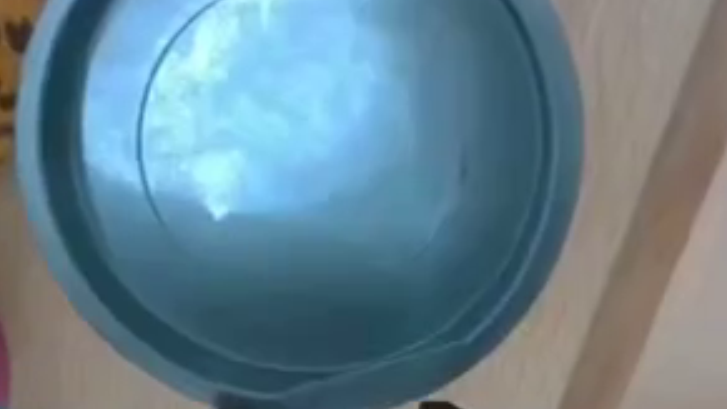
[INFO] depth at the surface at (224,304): 102 mm
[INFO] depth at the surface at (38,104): 91 mm
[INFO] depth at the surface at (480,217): 98 mm
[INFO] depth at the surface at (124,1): 93 mm
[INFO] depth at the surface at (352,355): 102 mm
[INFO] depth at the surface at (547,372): 156 mm
